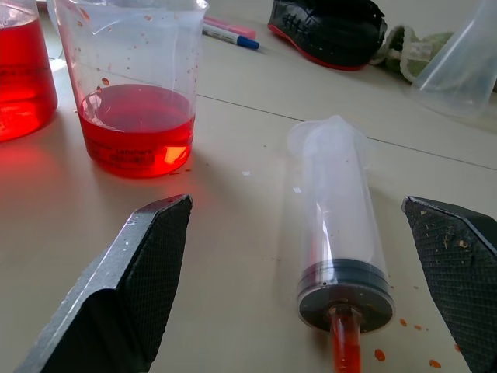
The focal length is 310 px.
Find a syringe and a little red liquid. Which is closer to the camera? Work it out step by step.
Syringe: at (344, 299), depth ≈ 11.6 cm
Little red liquid: at (156, 145), depth ≈ 17.4 cm
Compare the depths: 11.6 < 17.4
Closer to the camera: syringe
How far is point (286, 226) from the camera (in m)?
0.17
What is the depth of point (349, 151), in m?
0.19
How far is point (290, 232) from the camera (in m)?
0.17
